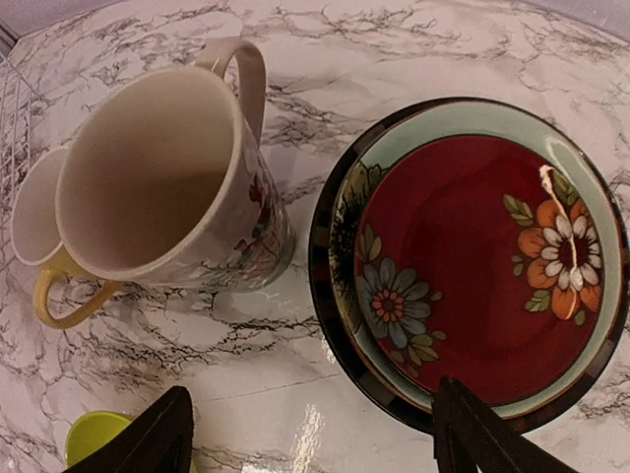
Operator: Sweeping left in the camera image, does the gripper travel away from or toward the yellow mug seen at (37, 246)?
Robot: toward
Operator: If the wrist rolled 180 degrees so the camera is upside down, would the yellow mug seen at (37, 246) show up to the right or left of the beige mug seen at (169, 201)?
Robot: right
